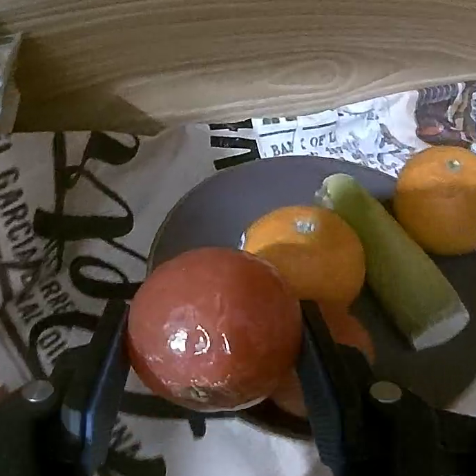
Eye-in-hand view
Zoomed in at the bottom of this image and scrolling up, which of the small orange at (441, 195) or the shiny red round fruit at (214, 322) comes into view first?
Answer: The shiny red round fruit
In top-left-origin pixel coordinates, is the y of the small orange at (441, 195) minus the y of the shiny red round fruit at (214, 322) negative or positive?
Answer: Negative
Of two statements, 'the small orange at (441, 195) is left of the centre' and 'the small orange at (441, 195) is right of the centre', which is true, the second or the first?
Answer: The second
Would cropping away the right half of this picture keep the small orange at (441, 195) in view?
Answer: No
